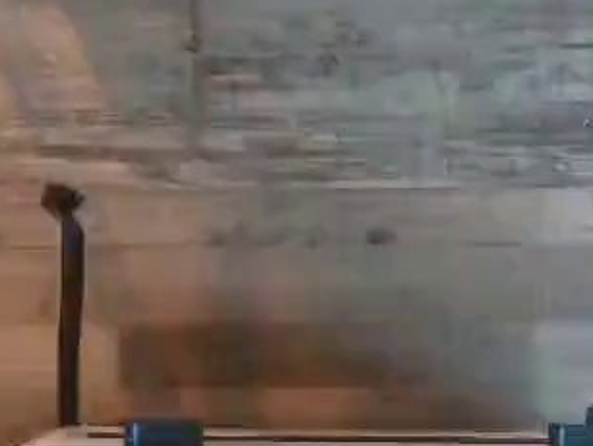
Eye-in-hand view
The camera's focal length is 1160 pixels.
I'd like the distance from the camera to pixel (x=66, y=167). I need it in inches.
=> 41.9 in.
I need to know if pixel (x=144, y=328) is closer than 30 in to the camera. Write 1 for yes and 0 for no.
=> 0
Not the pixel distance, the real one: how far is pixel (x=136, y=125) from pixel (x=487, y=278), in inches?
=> 13.6 in.
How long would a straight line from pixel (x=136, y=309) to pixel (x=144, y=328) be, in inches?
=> 0.7 in.
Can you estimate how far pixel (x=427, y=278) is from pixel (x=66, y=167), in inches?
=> 13.4 in.
